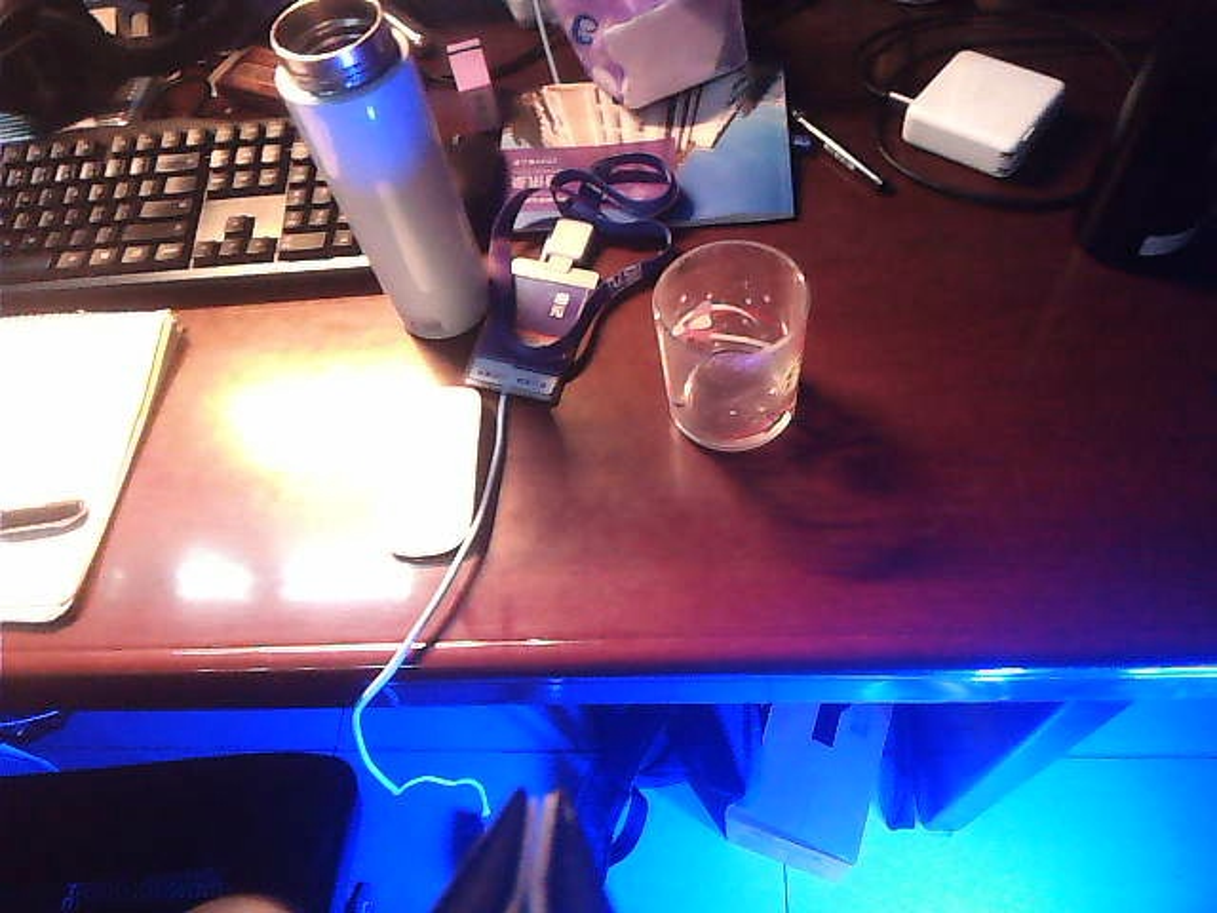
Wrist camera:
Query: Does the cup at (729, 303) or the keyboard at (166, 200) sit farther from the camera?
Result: keyboard
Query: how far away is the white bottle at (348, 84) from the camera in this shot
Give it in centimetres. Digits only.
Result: 41.6
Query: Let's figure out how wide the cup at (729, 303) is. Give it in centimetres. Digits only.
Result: 7.3
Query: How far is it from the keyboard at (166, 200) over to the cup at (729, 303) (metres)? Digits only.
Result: 0.422
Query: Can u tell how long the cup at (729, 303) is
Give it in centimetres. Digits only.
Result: 11.5
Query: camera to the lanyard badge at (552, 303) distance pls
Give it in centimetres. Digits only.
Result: 56.0
